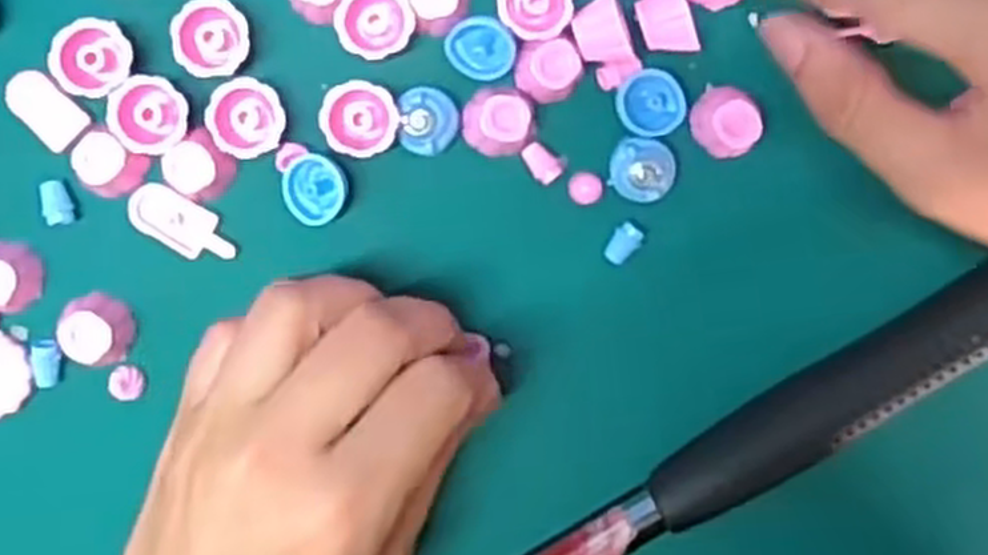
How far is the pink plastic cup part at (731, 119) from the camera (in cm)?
30.3
